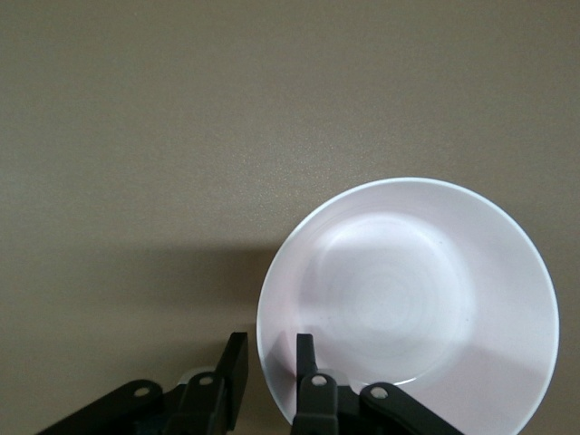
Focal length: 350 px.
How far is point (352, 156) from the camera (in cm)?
17.8
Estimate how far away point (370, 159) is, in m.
0.178
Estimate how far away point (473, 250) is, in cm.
16.0
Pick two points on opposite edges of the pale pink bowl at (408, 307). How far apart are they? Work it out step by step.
Physical span ≈ 11.6 cm
Edges: (261, 292), (558, 315)
Span in pixels = √((558 - 261)² + (315 - 292)²) = 298 px
